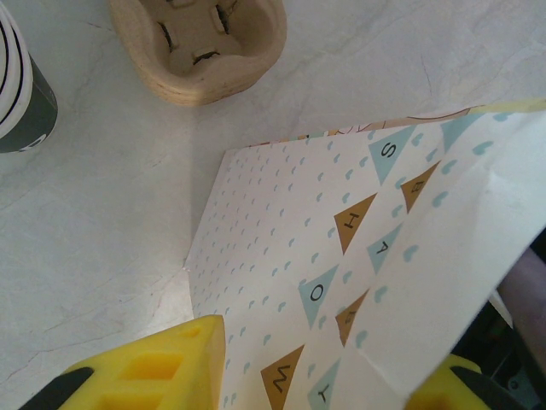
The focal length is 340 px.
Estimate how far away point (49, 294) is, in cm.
26.0
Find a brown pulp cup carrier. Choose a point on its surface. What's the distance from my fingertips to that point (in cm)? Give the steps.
Where the fingertips would meet: pixel (271, 332), depth ≈ 9.3 cm
Brown pulp cup carrier: pixel (198, 51), depth ≈ 24.7 cm
Forward = object depth - fingertip depth = 24.7 - 9.3 = 15.4 cm
Right of the fingertips ≈ -5.3 cm
Down from the fingertips ≈ -14.9 cm
Distance = sqrt(forward^2 + right^2 + down^2) = sqrt(15.4^2 + (-5.3)^2 + (-14.9)^2) = 22.1 cm
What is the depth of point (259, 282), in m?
0.13
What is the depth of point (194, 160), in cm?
29.0
